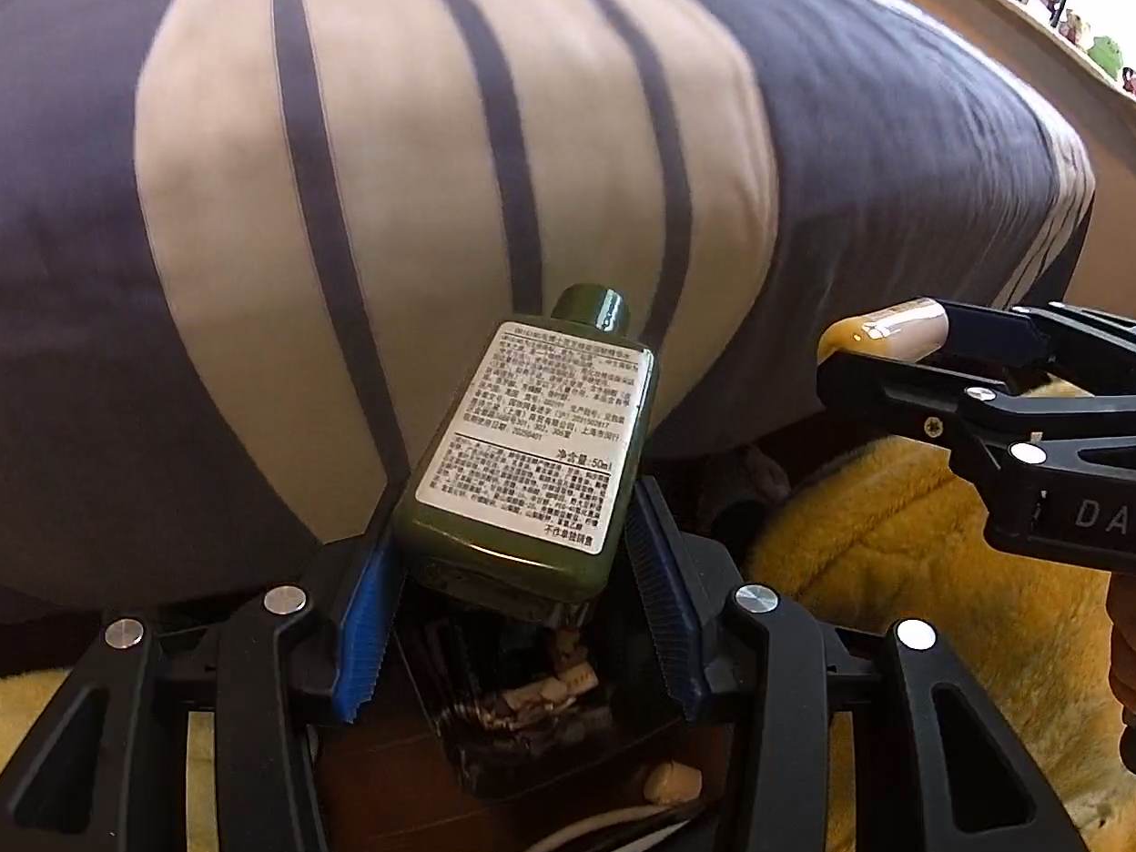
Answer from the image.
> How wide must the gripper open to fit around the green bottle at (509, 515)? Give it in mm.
Approximately 38 millimeters.
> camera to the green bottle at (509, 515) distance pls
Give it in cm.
9.5 centimeters or so.
